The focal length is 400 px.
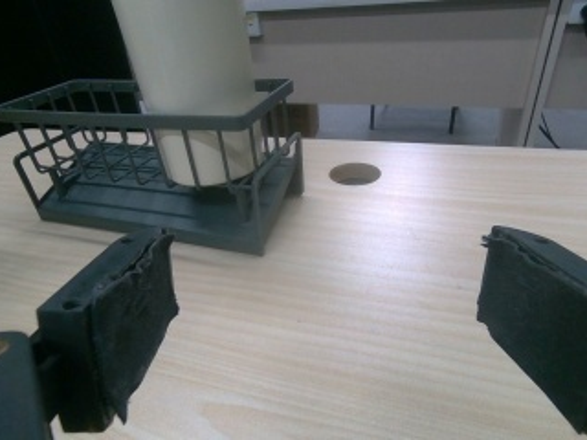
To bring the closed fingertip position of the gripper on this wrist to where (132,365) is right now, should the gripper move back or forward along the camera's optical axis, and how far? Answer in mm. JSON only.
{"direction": "back", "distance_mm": 36}

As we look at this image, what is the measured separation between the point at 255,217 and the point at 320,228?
6.3 cm

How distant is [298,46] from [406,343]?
1516 mm

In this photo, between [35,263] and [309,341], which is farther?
[35,263]

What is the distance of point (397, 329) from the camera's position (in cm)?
22.6

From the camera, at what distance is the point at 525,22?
4.227 feet

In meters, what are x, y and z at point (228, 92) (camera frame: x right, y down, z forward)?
(-0.042, -0.083, 0.259)

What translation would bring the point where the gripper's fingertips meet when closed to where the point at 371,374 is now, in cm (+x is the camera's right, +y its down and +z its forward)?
(3.2, 7.2, 9.0)

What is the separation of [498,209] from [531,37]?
1.305 m

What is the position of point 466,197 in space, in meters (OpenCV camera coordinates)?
(0.148, -0.020, 0.343)

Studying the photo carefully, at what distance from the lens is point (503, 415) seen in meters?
0.180

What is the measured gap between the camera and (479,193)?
34.5 cm

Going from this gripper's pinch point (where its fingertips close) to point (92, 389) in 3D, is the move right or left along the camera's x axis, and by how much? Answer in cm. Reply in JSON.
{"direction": "left", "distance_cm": 4.1}

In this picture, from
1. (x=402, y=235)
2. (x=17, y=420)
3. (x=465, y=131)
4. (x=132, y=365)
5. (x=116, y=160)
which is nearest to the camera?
(x=17, y=420)

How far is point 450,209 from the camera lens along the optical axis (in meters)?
0.328

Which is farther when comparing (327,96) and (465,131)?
(465,131)

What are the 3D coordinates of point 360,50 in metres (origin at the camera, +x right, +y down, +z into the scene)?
(0.249, -0.631, 1.480)

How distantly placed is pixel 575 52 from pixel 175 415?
5.207ft

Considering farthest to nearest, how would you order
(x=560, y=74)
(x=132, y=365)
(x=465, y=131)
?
(x=465, y=131)
(x=560, y=74)
(x=132, y=365)

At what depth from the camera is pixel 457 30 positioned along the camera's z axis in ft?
4.432

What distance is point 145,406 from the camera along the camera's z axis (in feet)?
0.646

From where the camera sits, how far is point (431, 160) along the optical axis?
409mm

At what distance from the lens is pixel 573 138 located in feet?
5.763

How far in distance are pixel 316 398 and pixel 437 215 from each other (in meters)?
0.189

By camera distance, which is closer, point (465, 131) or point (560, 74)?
point (560, 74)

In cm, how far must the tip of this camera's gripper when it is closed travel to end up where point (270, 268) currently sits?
17.3

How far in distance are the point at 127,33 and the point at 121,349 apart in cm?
23.0
